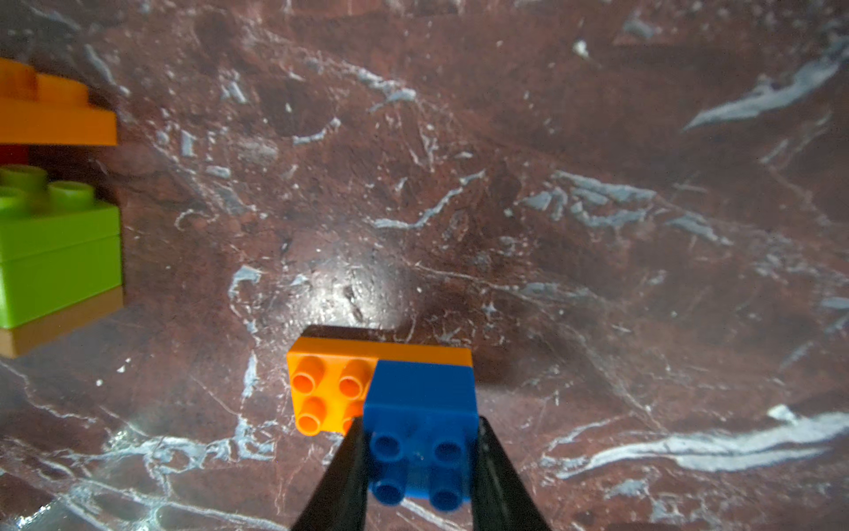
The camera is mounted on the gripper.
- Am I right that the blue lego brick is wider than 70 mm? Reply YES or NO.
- NO
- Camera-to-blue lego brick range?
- 82 mm
